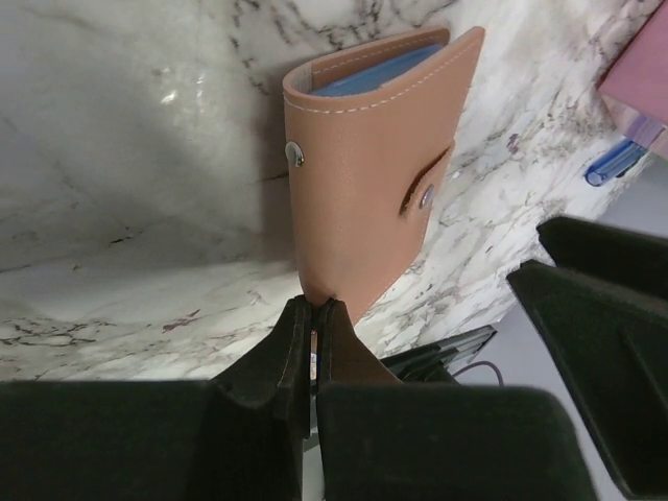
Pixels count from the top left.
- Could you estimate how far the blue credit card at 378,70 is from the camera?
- 11.5 centimetres.
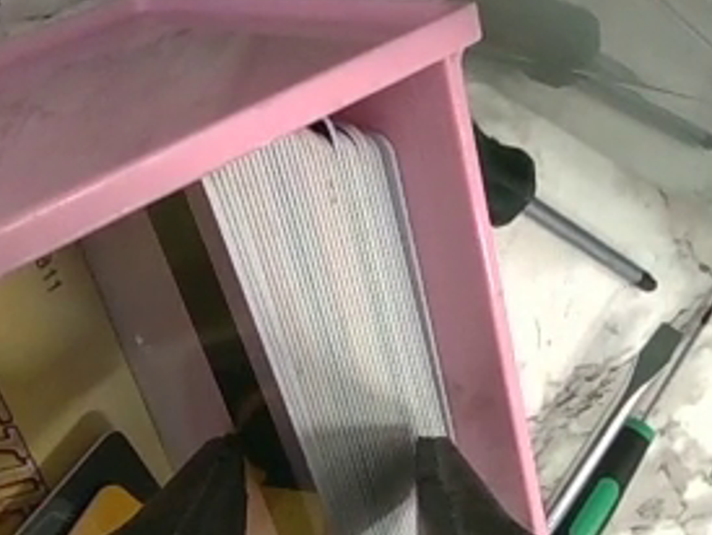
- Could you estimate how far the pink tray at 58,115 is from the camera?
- 11.5 centimetres.
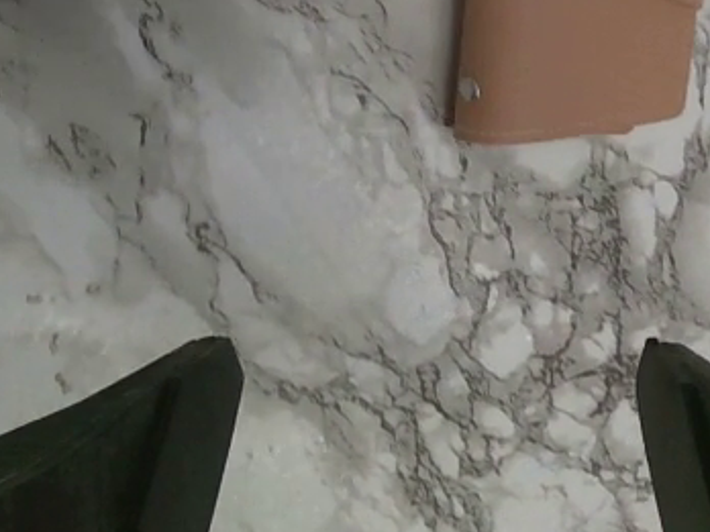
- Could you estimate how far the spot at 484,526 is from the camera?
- 32.1 centimetres.
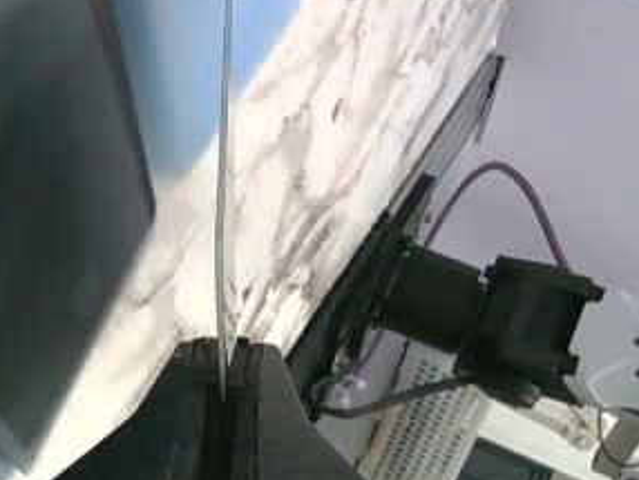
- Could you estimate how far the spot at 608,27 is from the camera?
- 75.7 centimetres.
